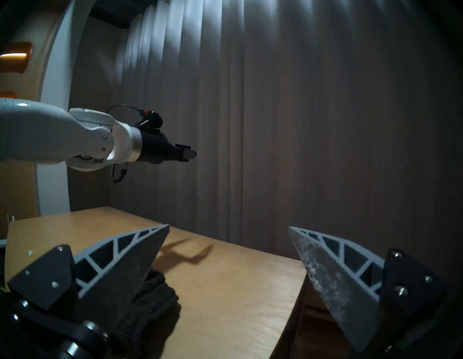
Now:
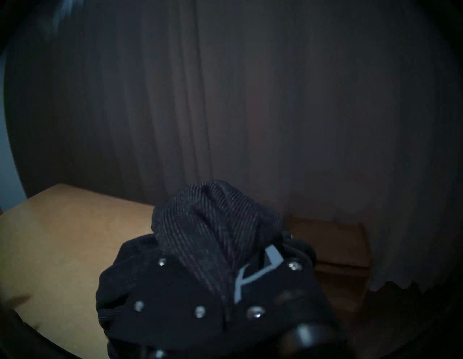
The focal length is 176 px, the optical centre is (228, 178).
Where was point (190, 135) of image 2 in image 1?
[226, 186]
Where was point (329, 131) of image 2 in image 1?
[347, 190]
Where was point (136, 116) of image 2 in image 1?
[183, 165]
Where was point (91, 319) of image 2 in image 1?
hidden
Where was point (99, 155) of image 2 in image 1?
[142, 193]
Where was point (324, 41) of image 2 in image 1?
[341, 116]
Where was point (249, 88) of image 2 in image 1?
[278, 152]
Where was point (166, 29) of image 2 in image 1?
[218, 102]
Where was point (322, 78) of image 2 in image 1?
[340, 146]
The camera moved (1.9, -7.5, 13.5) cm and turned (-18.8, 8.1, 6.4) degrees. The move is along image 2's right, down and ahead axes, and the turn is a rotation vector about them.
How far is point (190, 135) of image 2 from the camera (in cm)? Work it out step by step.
Match in image 1: (226, 186)
Lens distortion: small
Corrected for the turn = (226, 186) rotated by (18.8, -8.1, -6.4) degrees = (198, 128)
Parallax in x = 198 - 190 = 8 px, too small to triangulate
Estimated depth ≈ 94.7 cm
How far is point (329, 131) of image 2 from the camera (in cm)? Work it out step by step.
Match in image 1: (347, 190)
Lens distortion: too large to triangulate
Estimated depth ≈ 74.2 cm
